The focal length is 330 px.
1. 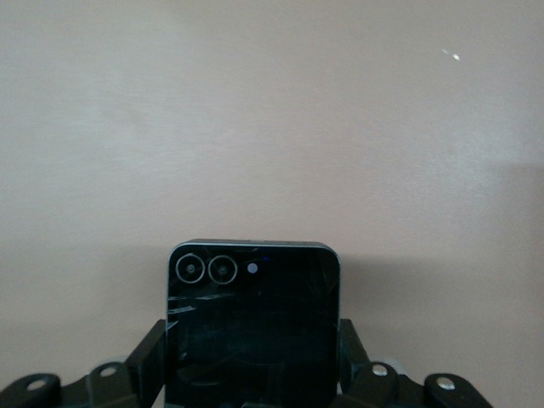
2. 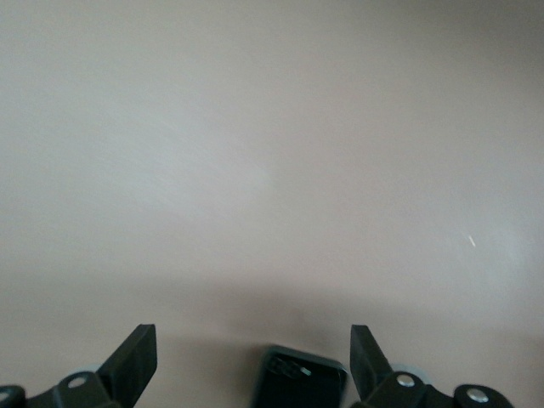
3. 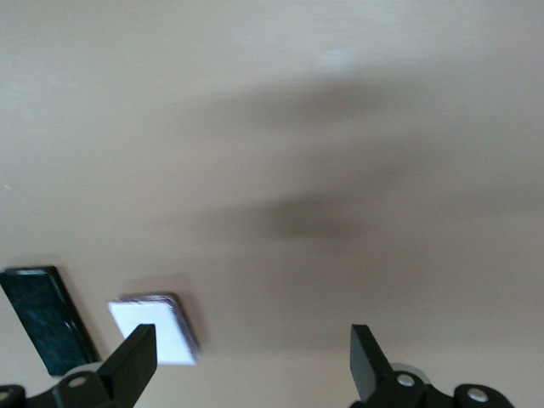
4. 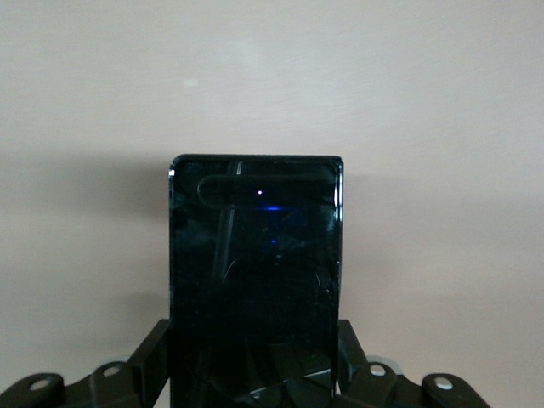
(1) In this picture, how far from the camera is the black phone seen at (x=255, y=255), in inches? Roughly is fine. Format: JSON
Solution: {"value_in": 5}
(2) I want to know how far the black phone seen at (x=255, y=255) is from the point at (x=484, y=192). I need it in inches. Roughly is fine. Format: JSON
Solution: {"value_in": 6}
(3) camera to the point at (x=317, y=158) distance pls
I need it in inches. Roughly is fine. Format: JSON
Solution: {"value_in": 5}
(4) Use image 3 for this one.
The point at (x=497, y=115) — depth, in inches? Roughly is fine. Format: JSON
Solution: {"value_in": 9}
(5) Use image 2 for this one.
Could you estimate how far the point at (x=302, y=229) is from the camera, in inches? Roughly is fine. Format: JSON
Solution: {"value_in": 11}
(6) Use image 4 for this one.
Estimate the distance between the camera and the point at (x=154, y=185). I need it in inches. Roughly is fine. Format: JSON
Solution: {"value_in": 7}
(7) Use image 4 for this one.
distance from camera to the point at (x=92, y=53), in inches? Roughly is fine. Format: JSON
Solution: {"value_in": 7}
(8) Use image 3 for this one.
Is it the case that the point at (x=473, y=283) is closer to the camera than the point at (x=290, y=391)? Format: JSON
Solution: {"value": true}
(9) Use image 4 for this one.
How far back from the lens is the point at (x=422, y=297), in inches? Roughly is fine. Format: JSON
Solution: {"value_in": 8}
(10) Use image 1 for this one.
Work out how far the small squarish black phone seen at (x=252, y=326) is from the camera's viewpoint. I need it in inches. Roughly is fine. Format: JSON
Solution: {"value_in": 5}
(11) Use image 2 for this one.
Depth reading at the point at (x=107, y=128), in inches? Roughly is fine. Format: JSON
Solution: {"value_in": 11}
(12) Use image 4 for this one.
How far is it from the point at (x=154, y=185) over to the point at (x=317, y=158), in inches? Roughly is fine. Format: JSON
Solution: {"value_in": 4}
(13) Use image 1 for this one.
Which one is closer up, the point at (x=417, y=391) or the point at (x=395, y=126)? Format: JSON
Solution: {"value": "point at (x=417, y=391)"}
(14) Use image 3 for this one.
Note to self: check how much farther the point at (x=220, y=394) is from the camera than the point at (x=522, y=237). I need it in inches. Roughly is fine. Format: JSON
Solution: {"value_in": 6}
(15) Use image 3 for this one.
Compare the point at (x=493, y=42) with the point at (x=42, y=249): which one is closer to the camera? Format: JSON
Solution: {"value": "point at (x=493, y=42)"}
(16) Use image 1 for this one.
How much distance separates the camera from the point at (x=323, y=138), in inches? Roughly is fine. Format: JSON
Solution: {"value_in": 8}
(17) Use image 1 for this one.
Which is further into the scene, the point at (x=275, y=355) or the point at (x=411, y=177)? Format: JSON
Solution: {"value": "point at (x=411, y=177)"}
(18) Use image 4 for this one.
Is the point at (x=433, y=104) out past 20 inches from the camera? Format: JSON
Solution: {"value": false}
